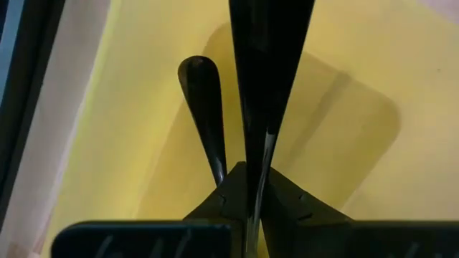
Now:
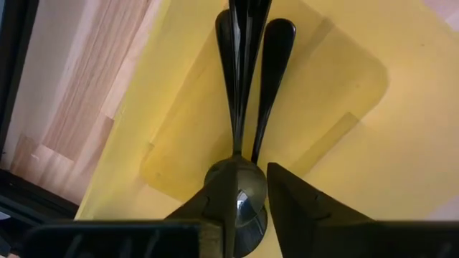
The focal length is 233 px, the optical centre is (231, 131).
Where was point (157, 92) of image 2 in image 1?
[151, 190]
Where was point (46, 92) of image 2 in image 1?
[38, 200]
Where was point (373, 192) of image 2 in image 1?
out of view
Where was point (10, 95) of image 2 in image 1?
[0, 207]
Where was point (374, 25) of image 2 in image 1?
[372, 105]
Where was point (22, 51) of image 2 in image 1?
[14, 164]
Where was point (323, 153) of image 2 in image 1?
hidden
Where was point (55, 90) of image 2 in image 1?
[46, 197]
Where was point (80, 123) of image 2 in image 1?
hidden
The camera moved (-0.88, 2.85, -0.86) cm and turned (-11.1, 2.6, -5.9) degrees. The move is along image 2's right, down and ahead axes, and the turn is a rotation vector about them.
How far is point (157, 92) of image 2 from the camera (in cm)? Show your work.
Match in image 1: (151, 190)
Lens distortion: small
With the camera's turn undone = (151, 190) rotated by (11.1, -2.6, 5.9) degrees = (138, 135)
Disparity in y = 135 - 92 = 43 px
Pixels from centre = 135 - 131 = 4 px
Depth = (focal length · move down - pixels from centre · move ahead) / disparity = (233 · 2.85 - 4 · (-0.86)) / 43 = (664.05 - (-3.44)) / 43 = 667.49 / 43 = 15.5 cm
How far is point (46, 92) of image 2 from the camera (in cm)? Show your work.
Match in image 1: (38, 200)
Lens distortion: small
With the camera's turn undone = (38, 200) rotated by (11.1, -2.6, 5.9) degrees = (22, 134)
Disparity in y = 134 - 92 = 42 px
Pixels from centre = 134 - 131 = 3 px
Depth = (focal length · move down - pixels from centre · move ahead) / disparity = (233 · 2.85 - 3 · (-0.86)) / 42 = (664.05 - (-2.58)) / 42 = 666.63 / 42 = 15.9 cm
